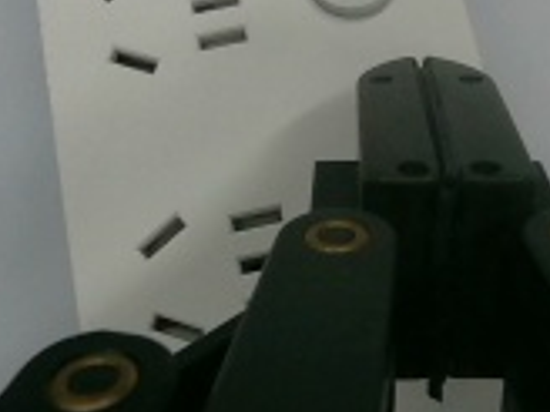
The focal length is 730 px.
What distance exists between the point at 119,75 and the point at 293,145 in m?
0.032

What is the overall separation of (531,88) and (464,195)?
0.238 feet

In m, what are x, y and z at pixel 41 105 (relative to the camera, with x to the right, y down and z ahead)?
(-0.046, -0.021, 0.153)

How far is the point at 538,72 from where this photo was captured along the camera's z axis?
0.140 metres

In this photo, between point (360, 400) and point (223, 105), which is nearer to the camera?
point (360, 400)

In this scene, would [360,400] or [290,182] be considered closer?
[360,400]

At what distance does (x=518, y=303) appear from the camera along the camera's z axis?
0.076 m

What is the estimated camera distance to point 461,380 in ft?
0.297

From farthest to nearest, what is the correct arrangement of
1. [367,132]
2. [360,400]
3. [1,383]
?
1. [1,383]
2. [367,132]
3. [360,400]

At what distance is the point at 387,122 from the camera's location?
91 millimetres

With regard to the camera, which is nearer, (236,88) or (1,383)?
(236,88)

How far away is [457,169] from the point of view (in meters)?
0.080

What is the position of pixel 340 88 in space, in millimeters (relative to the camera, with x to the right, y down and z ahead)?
(11, -19, 117)

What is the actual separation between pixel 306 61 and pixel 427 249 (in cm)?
4.8

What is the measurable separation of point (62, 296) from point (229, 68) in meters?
0.057

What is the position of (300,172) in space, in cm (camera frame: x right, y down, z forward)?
(0.4, -0.5, 11.5)

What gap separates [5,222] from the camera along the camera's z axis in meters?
0.150

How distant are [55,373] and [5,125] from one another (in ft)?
0.326

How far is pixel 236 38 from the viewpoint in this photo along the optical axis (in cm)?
12.3

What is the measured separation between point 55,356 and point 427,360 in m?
0.041

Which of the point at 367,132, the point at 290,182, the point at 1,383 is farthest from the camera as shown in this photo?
the point at 1,383

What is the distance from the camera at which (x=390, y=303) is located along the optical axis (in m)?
0.067

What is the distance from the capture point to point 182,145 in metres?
0.119
